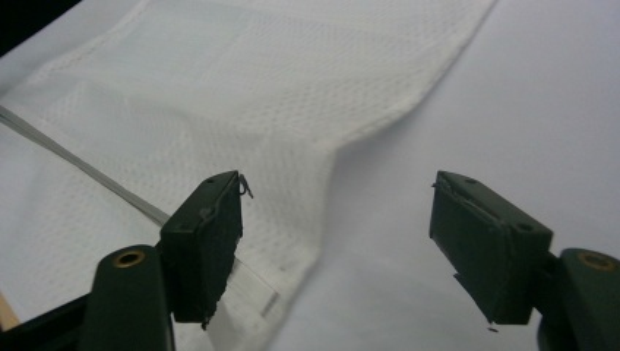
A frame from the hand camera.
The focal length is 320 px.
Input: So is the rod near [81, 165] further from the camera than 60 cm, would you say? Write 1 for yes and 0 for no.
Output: 0
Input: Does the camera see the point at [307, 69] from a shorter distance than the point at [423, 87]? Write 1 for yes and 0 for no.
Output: 0
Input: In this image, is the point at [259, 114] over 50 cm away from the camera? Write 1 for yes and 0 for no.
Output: 0
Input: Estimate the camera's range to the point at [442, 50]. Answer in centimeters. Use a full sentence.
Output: From the lens, the point at [442, 50] is about 22.8 cm away.
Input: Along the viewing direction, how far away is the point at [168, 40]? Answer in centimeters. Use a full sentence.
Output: The point at [168, 40] appears at a camera distance of 33.6 cm.
